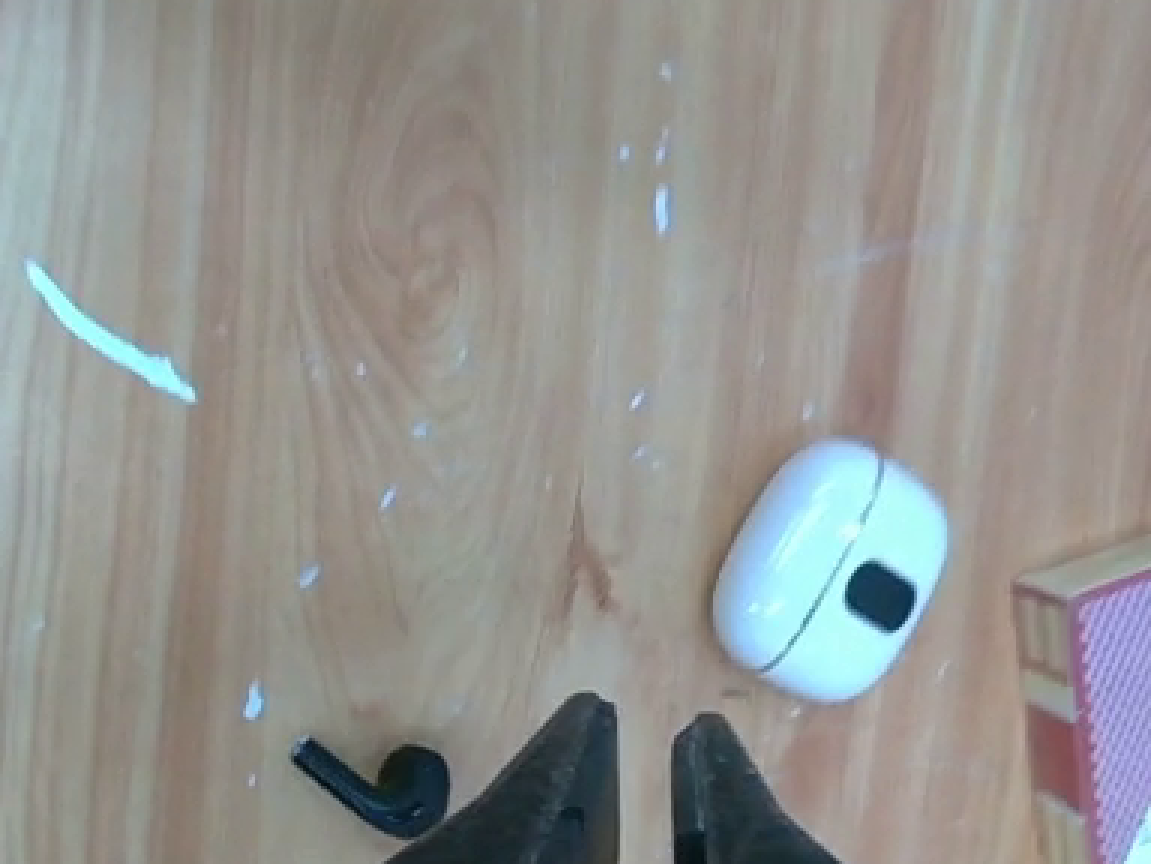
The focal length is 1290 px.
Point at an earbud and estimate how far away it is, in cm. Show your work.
Location: (385, 811)
Opposite edges: (319, 784), (447, 795)
Size in pixels = sqrt((447 - 319)^2 + (795 - 784)^2) = 128 px
Real size: about 2.5 cm
Distance from the camera = focal length * real size / size in pixels = 1290 * 2.5 / 128 = 25.2 cm
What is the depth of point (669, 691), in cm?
28.1
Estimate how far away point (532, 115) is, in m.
0.243
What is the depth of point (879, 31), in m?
0.270
